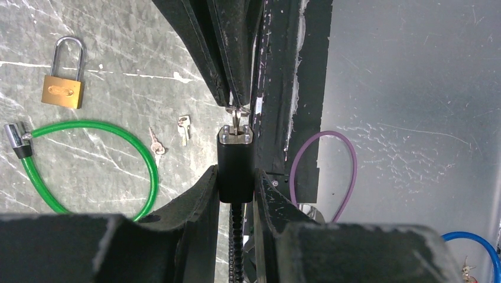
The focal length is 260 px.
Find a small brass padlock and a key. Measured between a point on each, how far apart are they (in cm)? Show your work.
Small brass padlock: pixel (63, 89), depth ≈ 40.8 cm
Key: pixel (183, 121), depth ≈ 43.9 cm
Difference across the image ≈ 19.3 cm
Depth difference = 43.9 − 40.8 = 3.1 cm
Total distance = √(difference across the image² + depth difference²) = √(19.3² + 3.1²) = 19.5 cm
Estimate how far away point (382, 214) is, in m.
0.48
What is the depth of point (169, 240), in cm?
5.5
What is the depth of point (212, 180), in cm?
11.8
